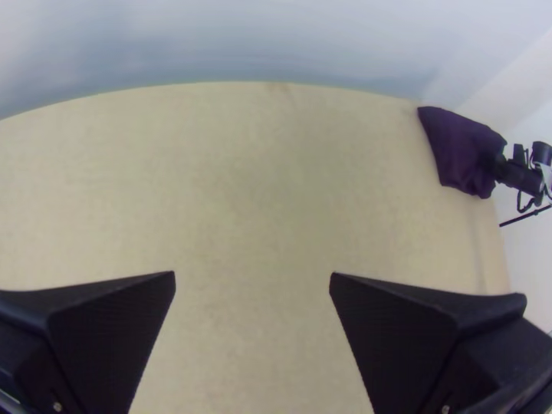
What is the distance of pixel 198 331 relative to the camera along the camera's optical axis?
254mm

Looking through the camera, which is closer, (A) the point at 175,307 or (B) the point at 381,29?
(A) the point at 175,307

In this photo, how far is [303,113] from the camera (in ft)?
1.316

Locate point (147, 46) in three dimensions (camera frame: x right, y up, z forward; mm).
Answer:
(-218, 286, 363)

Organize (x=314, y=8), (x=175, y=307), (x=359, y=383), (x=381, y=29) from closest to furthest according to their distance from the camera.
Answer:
(x=175, y=307) < (x=359, y=383) < (x=314, y=8) < (x=381, y=29)

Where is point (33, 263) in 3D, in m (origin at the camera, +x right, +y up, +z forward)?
(-0.277, -0.065, 0.203)

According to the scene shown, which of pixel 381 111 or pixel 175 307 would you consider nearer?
pixel 175 307

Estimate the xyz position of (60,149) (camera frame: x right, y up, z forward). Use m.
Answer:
(-0.278, 0.077, 0.253)

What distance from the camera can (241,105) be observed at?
367 millimetres

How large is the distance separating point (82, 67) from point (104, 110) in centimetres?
16.9

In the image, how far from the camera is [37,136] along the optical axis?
24.4cm

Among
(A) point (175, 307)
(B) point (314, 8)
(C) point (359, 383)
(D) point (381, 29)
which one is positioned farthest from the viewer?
(D) point (381, 29)

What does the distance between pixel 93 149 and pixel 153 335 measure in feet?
0.961

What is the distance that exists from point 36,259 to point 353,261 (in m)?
0.405

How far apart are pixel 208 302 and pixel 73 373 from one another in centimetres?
24.1

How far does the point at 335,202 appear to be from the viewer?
1.204 feet

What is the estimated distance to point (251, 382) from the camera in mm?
253

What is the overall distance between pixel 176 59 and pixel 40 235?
38.2cm

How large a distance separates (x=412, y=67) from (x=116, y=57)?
2.356 feet

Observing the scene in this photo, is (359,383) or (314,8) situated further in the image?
(314,8)

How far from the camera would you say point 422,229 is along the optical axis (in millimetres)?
418

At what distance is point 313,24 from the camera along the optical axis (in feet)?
1.377

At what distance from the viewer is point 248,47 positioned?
1.451ft
